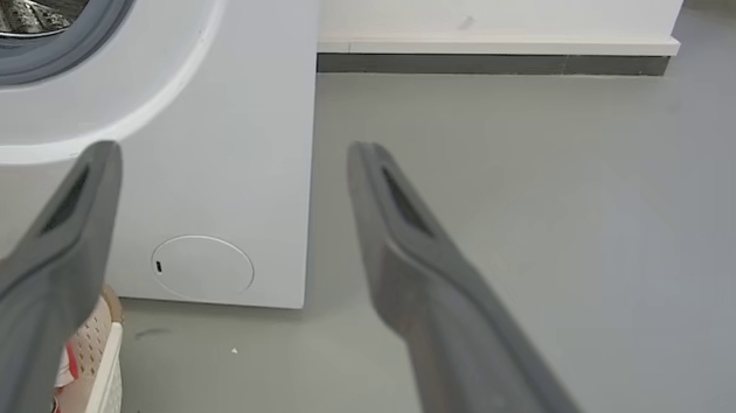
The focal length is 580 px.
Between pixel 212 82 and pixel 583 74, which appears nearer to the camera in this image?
pixel 212 82

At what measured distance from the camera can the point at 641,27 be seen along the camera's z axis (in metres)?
1.14

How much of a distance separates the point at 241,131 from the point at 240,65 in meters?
0.07

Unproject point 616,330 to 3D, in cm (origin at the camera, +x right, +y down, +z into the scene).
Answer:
(26.9, 13.5, 75.4)

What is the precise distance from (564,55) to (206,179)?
0.83 metres

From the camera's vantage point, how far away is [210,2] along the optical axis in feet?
1.40

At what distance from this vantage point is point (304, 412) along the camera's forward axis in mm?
621

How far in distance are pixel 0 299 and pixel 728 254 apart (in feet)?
3.07

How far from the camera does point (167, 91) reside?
47.2 centimetres

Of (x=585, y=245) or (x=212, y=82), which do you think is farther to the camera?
(x=585, y=245)

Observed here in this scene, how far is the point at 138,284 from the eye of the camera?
630mm

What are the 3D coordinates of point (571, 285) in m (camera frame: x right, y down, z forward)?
(0.238, 0.091, 0.799)

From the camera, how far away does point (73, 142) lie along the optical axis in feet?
1.64

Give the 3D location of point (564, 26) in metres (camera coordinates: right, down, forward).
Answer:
(0.347, -0.329, 1.116)

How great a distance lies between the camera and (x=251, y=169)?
528mm

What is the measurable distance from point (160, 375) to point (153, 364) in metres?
0.01

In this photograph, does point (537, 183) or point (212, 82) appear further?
point (537, 183)

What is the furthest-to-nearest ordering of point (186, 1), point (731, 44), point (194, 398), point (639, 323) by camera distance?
1. point (731, 44)
2. point (639, 323)
3. point (194, 398)
4. point (186, 1)

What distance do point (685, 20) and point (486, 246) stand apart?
0.90m

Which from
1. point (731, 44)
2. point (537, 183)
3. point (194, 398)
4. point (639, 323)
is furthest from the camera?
point (731, 44)

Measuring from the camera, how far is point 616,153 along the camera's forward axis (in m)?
1.01

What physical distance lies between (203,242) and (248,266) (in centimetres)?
5.8

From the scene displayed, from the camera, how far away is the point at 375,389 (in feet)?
2.14
